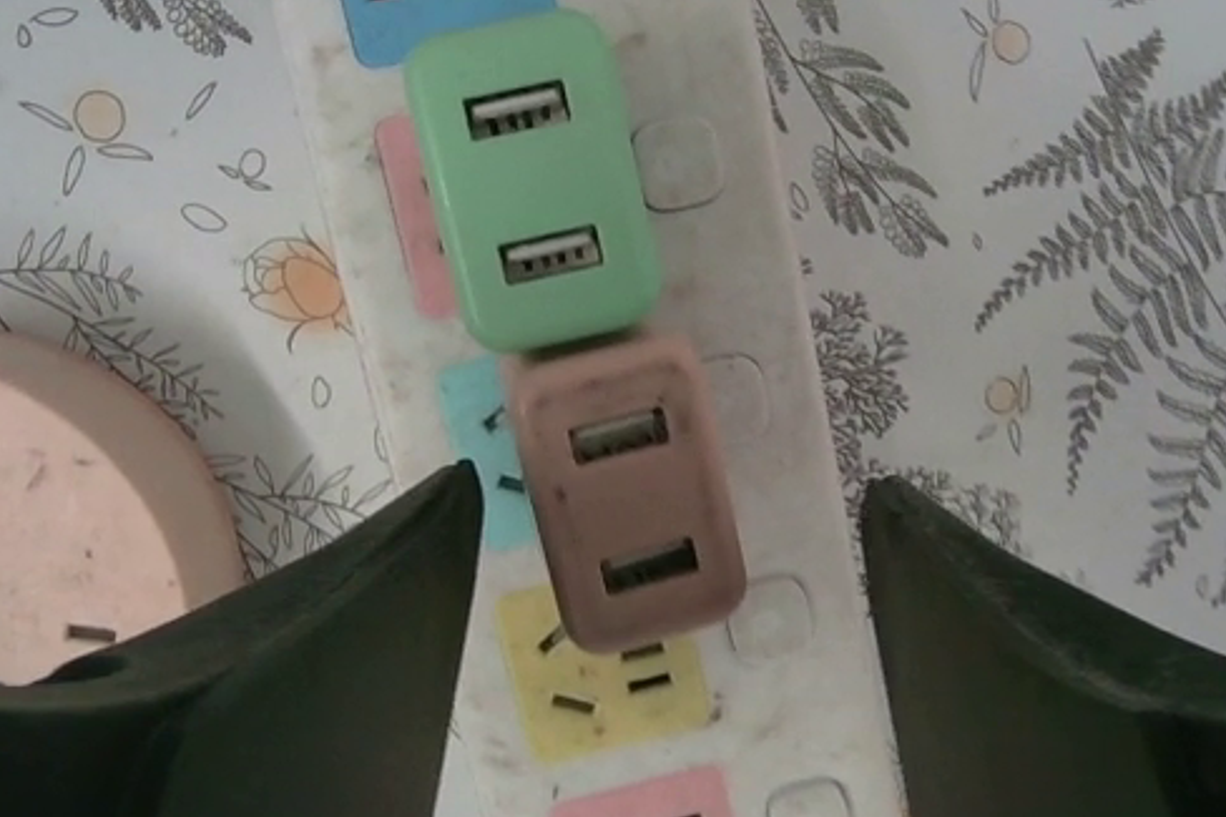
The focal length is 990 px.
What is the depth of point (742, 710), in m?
0.184
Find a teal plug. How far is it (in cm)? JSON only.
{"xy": [516, 104], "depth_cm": 12.1}
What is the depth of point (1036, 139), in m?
0.206
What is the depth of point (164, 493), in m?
0.174
